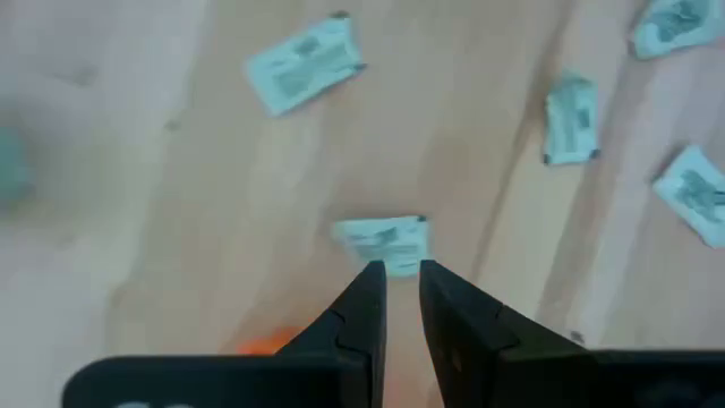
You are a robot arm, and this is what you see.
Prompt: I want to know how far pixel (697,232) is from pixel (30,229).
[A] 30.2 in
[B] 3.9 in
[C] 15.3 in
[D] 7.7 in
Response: C

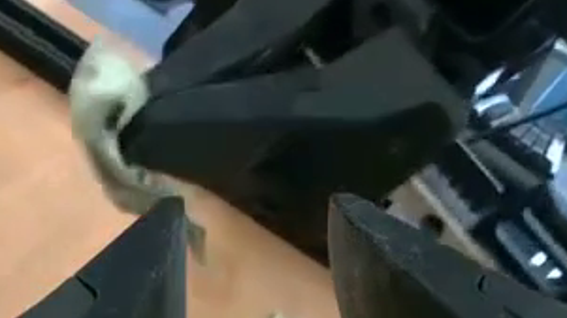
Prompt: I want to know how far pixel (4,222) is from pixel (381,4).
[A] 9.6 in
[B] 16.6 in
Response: A

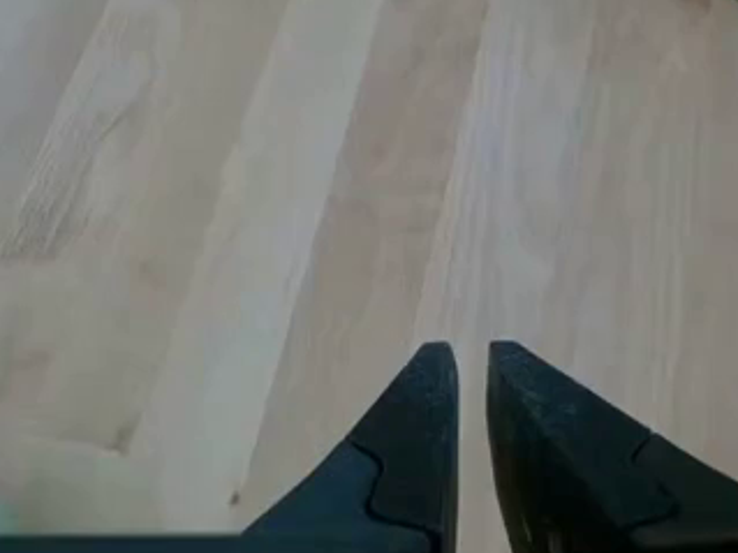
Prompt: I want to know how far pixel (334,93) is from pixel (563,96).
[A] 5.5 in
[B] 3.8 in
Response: B

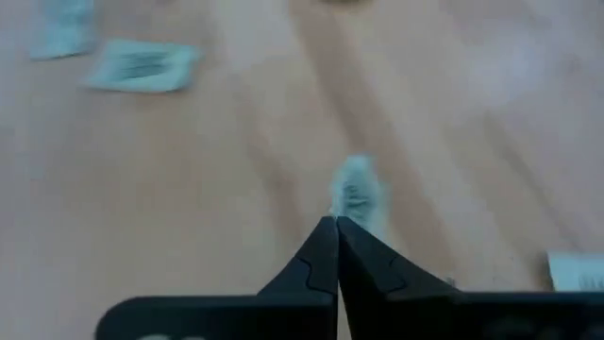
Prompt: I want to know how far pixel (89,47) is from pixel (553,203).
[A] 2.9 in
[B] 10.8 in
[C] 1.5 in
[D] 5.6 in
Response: B

